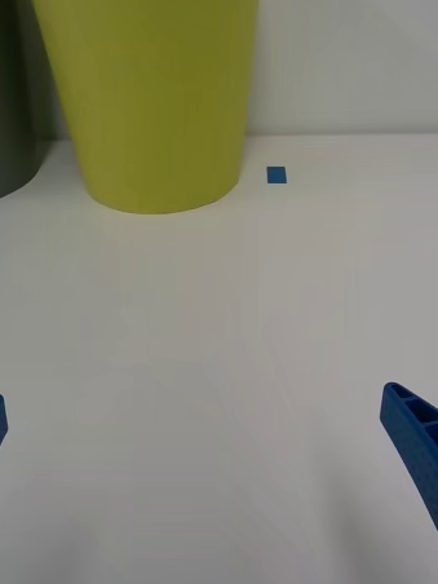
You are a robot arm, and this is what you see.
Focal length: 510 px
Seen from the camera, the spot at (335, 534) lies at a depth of 23.5 centimeters.
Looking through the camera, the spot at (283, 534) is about 23.5 centimeters away.
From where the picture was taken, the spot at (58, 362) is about 31.4 centimeters away.
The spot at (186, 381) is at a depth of 30.4 centimeters.
